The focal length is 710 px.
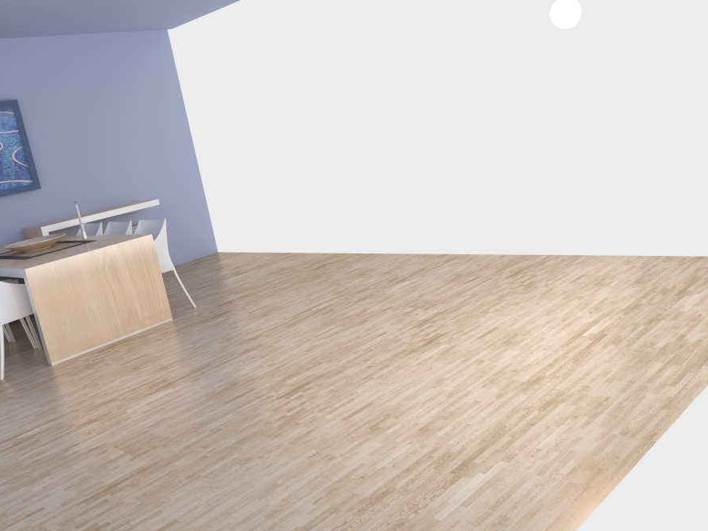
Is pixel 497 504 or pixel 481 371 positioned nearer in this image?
pixel 497 504

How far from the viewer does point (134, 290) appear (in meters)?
5.51

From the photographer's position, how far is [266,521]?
99.8 inches

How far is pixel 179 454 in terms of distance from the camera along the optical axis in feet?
10.5

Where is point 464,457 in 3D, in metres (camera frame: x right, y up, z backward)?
(0.42, -0.73, -2.71)

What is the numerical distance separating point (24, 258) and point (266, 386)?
9.12 ft

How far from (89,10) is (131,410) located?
13.9ft

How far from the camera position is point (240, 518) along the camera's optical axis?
258 cm

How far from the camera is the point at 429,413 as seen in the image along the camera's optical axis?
314 cm

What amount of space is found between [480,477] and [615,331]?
4.99 ft

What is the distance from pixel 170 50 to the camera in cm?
828

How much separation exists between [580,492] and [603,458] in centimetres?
23

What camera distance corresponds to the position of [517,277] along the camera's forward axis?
5062 mm

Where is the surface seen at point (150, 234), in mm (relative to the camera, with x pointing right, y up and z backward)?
(-1604, 243, -5602)

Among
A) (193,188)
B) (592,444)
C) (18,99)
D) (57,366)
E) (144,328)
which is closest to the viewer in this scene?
(592,444)

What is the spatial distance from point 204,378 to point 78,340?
5.06 feet

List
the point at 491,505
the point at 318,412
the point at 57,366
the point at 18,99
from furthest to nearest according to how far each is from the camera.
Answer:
the point at 18,99, the point at 57,366, the point at 318,412, the point at 491,505

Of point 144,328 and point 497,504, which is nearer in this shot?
point 497,504

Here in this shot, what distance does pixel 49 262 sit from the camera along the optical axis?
16.6ft

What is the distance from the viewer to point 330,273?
6.39 meters

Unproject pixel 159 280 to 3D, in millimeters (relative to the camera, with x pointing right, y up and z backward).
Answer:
(-1550, -118, -5662)

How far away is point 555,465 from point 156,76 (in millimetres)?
7008

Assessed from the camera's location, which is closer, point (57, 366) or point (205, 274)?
point (57, 366)
